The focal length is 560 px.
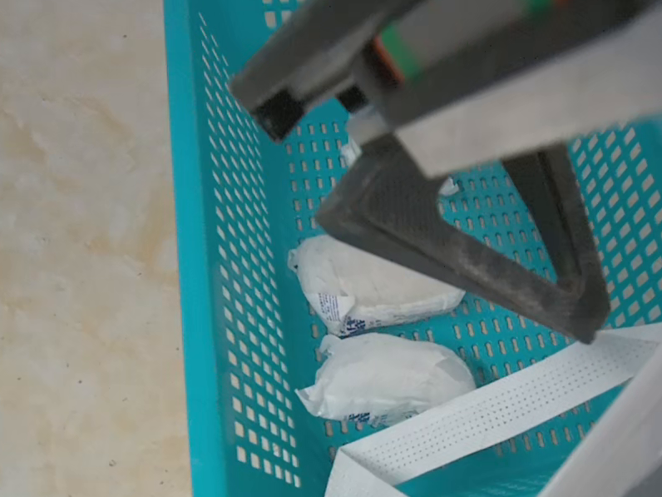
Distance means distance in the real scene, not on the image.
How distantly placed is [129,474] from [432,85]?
30.6cm

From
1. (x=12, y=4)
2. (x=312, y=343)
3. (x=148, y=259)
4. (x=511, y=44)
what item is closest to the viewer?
(x=511, y=44)

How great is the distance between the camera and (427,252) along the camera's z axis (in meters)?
0.130

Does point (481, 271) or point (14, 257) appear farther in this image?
point (14, 257)

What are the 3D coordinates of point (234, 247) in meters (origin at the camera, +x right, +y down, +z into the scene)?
(-0.045, 0.002, 0.301)

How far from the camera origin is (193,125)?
30.3 centimetres

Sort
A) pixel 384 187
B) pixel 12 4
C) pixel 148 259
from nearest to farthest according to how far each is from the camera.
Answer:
pixel 384 187 < pixel 148 259 < pixel 12 4

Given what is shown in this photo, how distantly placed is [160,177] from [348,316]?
176 millimetres

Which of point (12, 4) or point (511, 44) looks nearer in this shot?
point (511, 44)

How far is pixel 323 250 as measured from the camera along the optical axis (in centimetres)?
34.2

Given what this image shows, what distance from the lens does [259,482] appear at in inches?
9.61

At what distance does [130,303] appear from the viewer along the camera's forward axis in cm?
38.2

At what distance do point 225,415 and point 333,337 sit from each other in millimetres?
109

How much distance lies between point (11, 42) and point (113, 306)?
0.742ft

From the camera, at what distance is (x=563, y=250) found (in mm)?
145

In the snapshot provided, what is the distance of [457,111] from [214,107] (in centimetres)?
26.7

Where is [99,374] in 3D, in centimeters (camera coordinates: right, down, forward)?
(-13.2, 7.2, 36.0)

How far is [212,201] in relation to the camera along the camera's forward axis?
0.291 metres

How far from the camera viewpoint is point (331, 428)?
12.82 inches

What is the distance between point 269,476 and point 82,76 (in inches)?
13.33

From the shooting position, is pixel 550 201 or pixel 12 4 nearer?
pixel 550 201

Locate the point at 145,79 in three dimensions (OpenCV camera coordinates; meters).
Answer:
(-0.128, -0.109, 0.477)

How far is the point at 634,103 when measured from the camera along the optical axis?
62 mm
